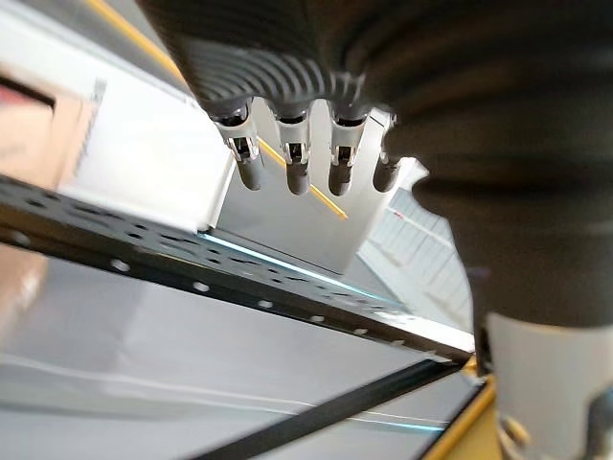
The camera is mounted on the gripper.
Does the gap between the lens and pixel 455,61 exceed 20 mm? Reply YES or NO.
YES.
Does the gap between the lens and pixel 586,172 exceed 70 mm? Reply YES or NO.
NO.
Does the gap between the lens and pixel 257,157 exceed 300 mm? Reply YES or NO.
NO.
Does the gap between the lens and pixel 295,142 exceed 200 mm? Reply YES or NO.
NO.
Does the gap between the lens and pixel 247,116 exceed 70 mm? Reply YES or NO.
YES.
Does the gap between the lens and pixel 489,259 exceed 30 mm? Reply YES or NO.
YES.
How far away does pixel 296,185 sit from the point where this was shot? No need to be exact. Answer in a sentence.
Relative to the camera, pixel 296,185 sits at a depth of 199 mm.
